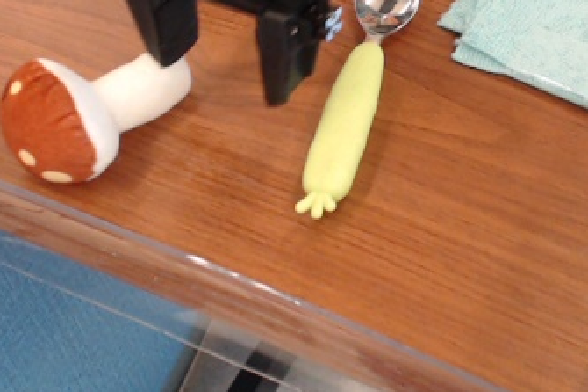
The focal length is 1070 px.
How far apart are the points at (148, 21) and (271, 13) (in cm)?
6.6
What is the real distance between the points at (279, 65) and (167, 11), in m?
0.06
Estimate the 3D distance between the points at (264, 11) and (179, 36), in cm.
6.9
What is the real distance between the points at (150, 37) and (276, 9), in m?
0.07
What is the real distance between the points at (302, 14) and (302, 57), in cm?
3.7
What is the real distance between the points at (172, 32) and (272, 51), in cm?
6.3
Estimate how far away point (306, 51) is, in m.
0.43
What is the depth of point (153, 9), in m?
0.43
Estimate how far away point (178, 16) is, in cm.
44.4
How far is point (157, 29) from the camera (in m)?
0.43
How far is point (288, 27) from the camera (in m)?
0.39
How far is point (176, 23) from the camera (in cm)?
44.5
